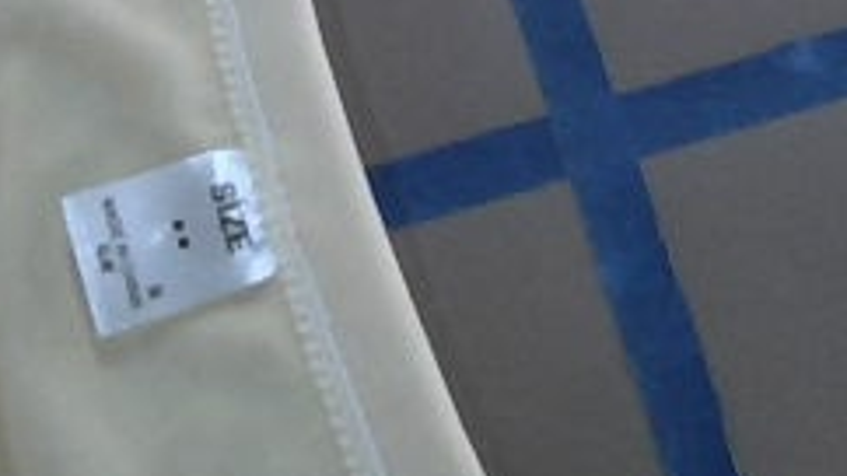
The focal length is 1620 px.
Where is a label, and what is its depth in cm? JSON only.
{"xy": [173, 243], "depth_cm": 21.8}
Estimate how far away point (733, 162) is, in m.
0.221
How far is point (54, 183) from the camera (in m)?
0.226
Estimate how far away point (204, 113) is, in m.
0.225
